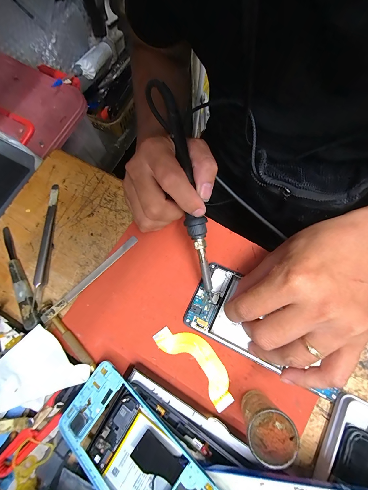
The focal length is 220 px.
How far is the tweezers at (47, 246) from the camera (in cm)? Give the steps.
Opposite edges: (58, 185), (35, 307)
Physical size parallel to the image plane ≈ 14.9 cm
Size in pixels = √((58 - 35)² + (307 - 185)²) = 124 px
Distance = focal length × physical size / size in pixels = 220 × 14.9 / 124 = 26.4 cm
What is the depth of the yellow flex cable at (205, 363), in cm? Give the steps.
Opposite edges: (164, 327), (233, 402)
Physical size parallel to the image plane ≈ 10.3 cm
Size in pixels = √((233 - 164)² + (402 - 327)²) = 102 px
Distance = focal length × physical size / size in pixels = 220 × 10.3 / 102 = 22.2 cm
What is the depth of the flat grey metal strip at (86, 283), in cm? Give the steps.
Opposite edges: (41, 321), (137, 239)
Physical size parallel to the image plane ≈ 14.2 cm
Size in pixels = √((137 - 41)² + (321 - 239)²) = 126 px
Distance = focal length × physical size / size in pixels = 220 × 14.2 / 126 = 24.8 cm
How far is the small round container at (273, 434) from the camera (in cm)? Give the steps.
Opposite edges: (260, 391), (278, 470)
Physical size parallel to the image plane ≈ 6.6 cm
Size in pixels = √((278 - 260)² + (470 - 391)²) = 81 px
Distance = focal length × physical size / size in pixels = 220 × 6.6 / 81 = 17.9 cm
